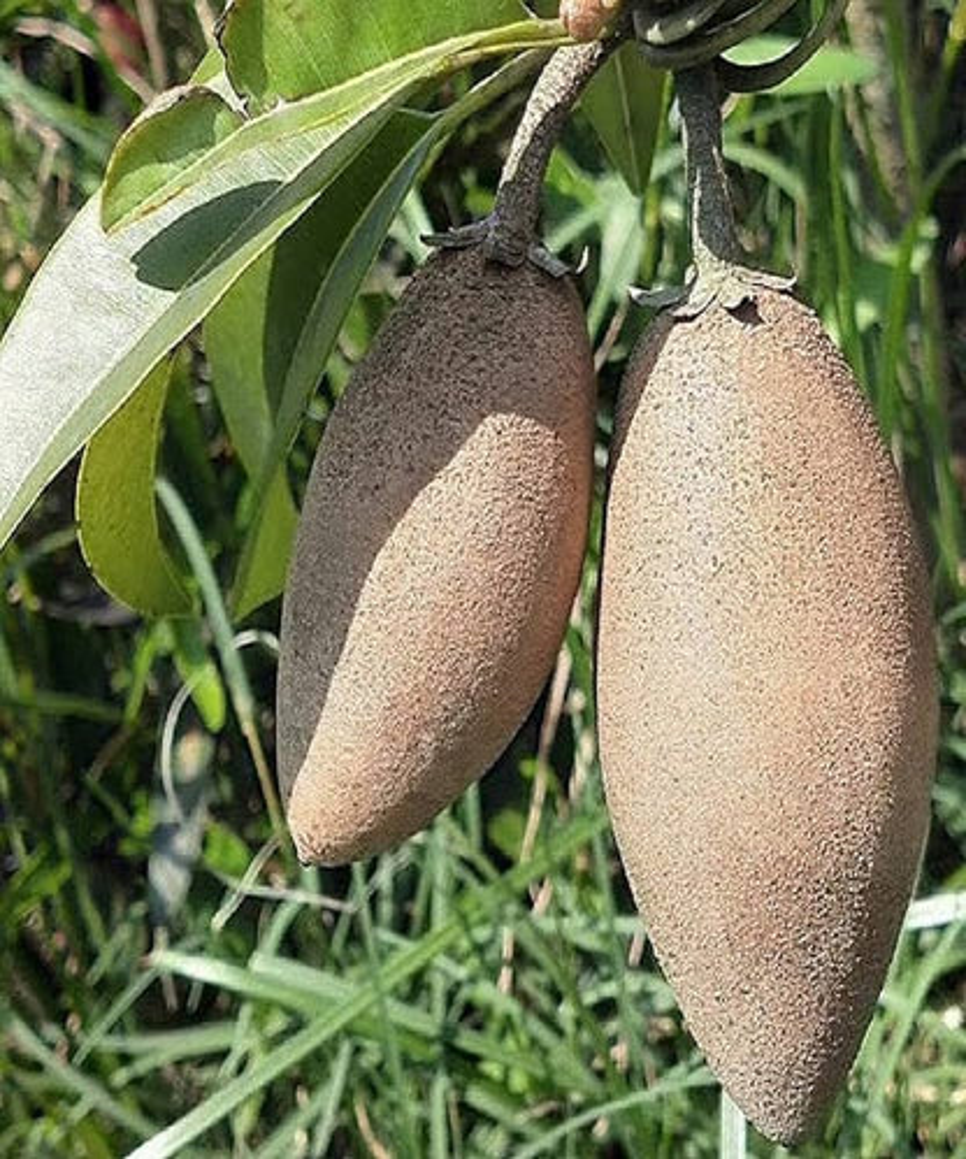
[request] How far does the sunlit leaf near column 128, row 507 lie from the point of view of this shot (centimetres)?
[reply] 43.9 cm
[request] How far does the green leaf near column 347, row 272 lie from the point of view of this shot (centimetres)?
[reply] 40.2 cm
[request] How far does the spot at pixel column 546, row 342 lie from the point of view of this shot (centimetres)?
[reply] 38.6 cm
[request] How far does the fruit stalk near column 537, row 149 lie from the point of view of this shot (centimetres)?
[reply] 39.2 cm
[request] How far does the dark brown fruit near column 767, row 697 lie from the point of view of this shot (centimetres)?
[reply] 36.3 cm
[request] How far does the spot at pixel column 349, row 101 lie from the point of view of this shot (centimetres)?
[reply] 38.7 cm
[request] Can you tell how far the spot at pixel column 138, row 177 is from the camera (centimetres)?
[reply] 38.2 cm
[request] Is the camera more than 80 cm away from the spot at pixel column 609, row 105? (Y/N)
[reply] N
